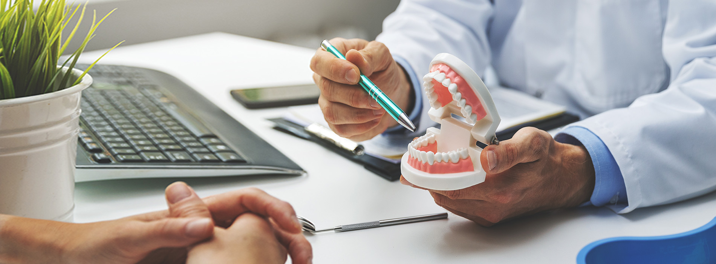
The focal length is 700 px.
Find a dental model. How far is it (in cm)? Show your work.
Position in the image: (453, 135)
Opposite edges: (440, 189), (465, 63)
Size in the image = √((465 − 440)² + (189 − 63)²) = 128 px
Physical size ≈ 9.7 cm
Depth = focal length × physical size ÷ size in the image = 700 × 9.7 ÷ 128 = 53.0 cm
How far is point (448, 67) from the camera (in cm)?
52.1
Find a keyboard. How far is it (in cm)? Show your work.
Position in the image: (163, 131)
Opposite edges: (81, 112), (303, 172)
Size in the image = √((303 − 81)² + (172 − 112)²) = 230 px
Physical size ≈ 23.4 cm
Depth = focal length × physical size ÷ size in the image = 700 × 23.4 ÷ 230 = 71.2 cm
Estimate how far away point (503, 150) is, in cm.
53.1
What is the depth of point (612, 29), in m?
0.842
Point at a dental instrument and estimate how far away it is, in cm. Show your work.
Position in the image: (371, 224)
Opposite edges: (302, 228), (447, 217)
Size in the image = √((447 − 302)² + (228 − 217)²) = 145 px
Physical size ≈ 12.1 cm
Depth = focal length × physical size ÷ size in the image = 700 × 12.1 ÷ 145 = 58.4 cm
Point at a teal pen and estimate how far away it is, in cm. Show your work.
Position in the image: (376, 92)
Opposite edges: (323, 40), (415, 131)
Size in the image = √((415 − 323)² + (131 − 40)²) = 129 px
Physical size ≈ 11.4 cm
Depth = focal length × physical size ÷ size in the image = 700 × 11.4 ÷ 129 = 61.9 cm
